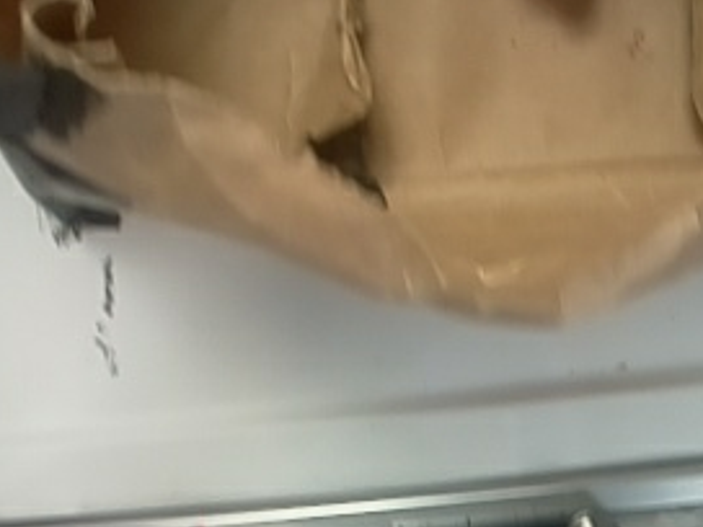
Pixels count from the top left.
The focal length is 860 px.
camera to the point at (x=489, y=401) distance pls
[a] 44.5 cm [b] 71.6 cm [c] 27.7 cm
c
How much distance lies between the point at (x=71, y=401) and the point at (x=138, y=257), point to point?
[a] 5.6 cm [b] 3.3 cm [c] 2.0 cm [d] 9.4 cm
a
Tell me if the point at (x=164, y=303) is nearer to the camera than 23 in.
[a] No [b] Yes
b
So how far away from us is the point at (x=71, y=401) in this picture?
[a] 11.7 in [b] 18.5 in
a
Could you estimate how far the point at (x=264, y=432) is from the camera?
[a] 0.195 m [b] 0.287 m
b
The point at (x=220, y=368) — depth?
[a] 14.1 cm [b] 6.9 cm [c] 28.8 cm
c
